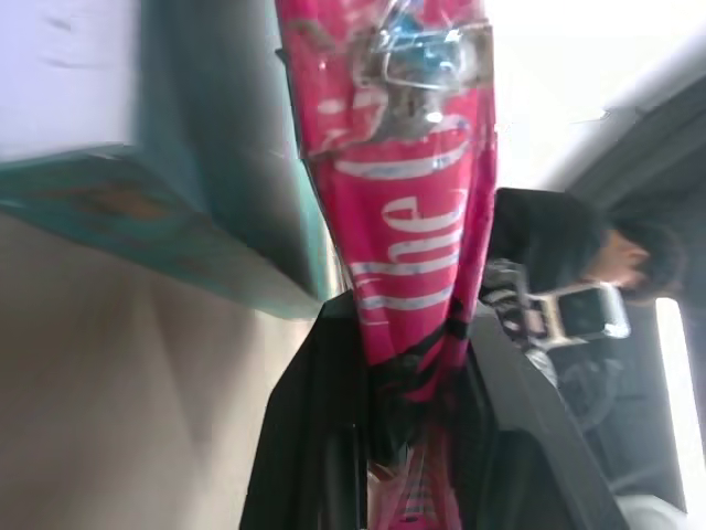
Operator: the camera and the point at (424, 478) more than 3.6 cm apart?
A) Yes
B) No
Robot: A
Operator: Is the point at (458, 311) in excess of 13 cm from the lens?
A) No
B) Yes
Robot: A
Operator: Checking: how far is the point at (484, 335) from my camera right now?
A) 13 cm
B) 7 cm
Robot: B
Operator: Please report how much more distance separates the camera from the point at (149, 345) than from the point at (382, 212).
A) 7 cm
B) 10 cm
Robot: A
